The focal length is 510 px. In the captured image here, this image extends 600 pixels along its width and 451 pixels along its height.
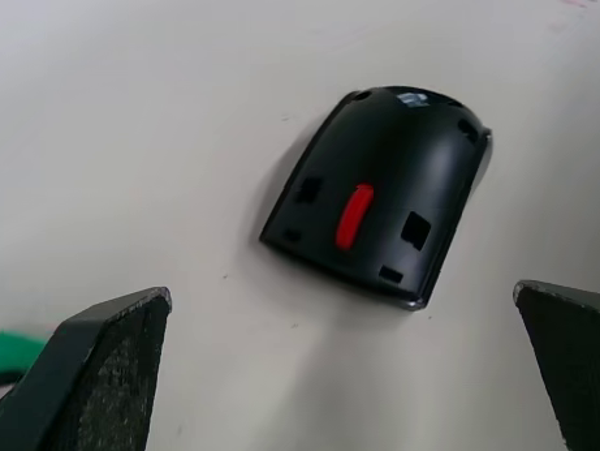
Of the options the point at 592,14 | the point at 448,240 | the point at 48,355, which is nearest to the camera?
the point at 48,355

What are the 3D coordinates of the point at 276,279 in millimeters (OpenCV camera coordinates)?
(-8, 18, 167)

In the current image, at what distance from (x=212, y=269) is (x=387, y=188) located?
0.204 feet

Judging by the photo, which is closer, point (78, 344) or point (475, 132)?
point (78, 344)

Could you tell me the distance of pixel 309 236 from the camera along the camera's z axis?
161mm

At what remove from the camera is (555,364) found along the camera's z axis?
0.285 feet

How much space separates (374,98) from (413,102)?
1.5 cm

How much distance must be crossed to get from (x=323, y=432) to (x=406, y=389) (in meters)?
0.027

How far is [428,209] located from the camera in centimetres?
16.3

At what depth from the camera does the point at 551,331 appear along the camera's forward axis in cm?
8.8

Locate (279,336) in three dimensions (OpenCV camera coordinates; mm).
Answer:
(-6, 33, 152)

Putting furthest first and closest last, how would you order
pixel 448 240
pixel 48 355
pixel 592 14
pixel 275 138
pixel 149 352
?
pixel 592 14 → pixel 275 138 → pixel 448 240 → pixel 149 352 → pixel 48 355

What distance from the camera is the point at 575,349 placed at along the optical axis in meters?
0.081

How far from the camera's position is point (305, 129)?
0.708ft

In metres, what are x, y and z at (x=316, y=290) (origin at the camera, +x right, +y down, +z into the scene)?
(0.005, 0.021, 0.164)

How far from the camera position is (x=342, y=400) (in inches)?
5.43

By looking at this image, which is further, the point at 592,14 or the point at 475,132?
the point at 592,14

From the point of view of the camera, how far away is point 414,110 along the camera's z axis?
18.3 centimetres

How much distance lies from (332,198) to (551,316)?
0.088 metres

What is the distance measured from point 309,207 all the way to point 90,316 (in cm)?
9.8

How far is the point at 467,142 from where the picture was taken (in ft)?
0.595

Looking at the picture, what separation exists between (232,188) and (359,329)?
0.074m

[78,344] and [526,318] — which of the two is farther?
[526,318]
